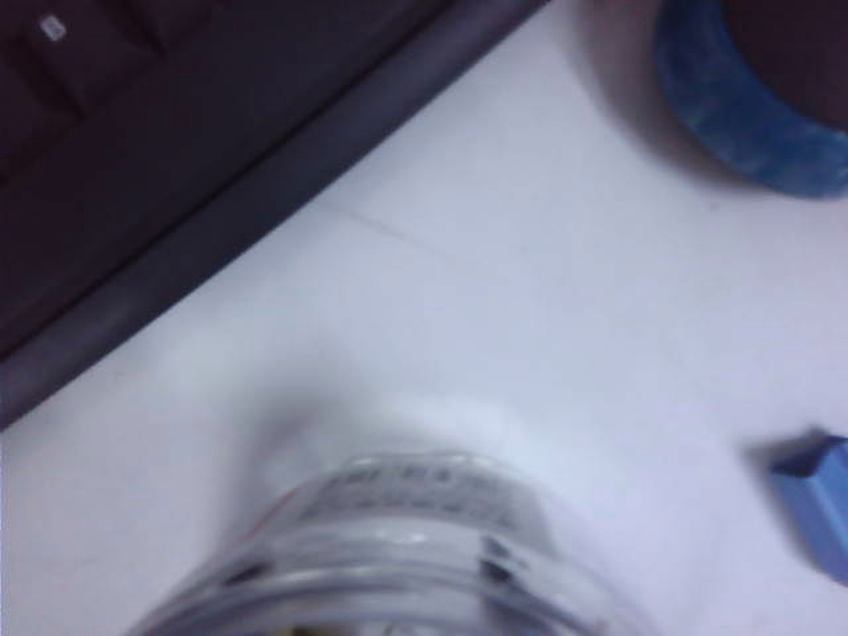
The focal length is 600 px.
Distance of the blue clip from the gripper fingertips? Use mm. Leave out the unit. 83
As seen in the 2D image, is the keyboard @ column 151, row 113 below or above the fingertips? Above.
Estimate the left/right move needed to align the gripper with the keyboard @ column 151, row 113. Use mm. left 42
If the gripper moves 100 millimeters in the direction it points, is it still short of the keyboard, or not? No.
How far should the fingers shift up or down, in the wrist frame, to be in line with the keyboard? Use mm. up 59
